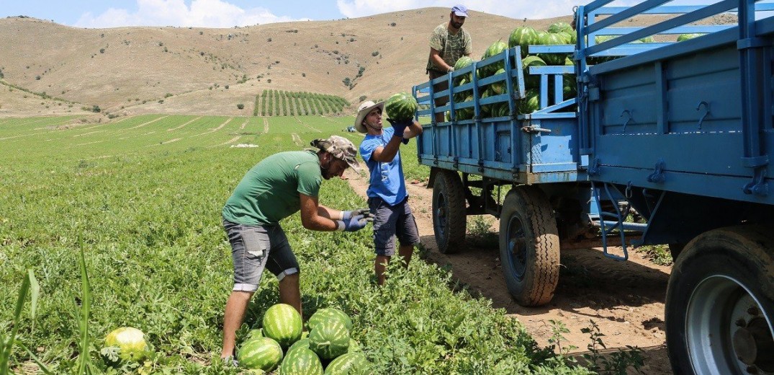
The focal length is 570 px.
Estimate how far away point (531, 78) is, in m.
5.83
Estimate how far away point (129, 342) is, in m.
4.53
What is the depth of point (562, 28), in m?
7.00
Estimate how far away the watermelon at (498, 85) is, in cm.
626.6
